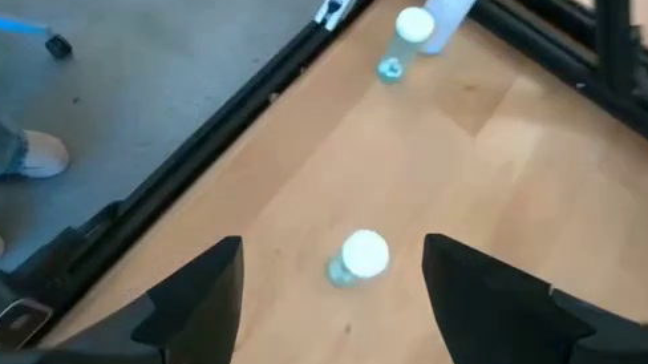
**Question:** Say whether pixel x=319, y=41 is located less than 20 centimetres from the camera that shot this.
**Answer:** Nope

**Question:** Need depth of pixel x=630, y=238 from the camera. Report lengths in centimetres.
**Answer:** 35.5 centimetres

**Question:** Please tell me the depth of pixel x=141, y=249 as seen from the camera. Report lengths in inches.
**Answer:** 11.2 inches

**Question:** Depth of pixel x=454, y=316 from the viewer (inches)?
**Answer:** 3.7 inches

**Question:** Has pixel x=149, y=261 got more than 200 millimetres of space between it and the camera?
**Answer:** Yep

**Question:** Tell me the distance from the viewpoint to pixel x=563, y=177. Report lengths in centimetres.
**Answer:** 36.5 centimetres

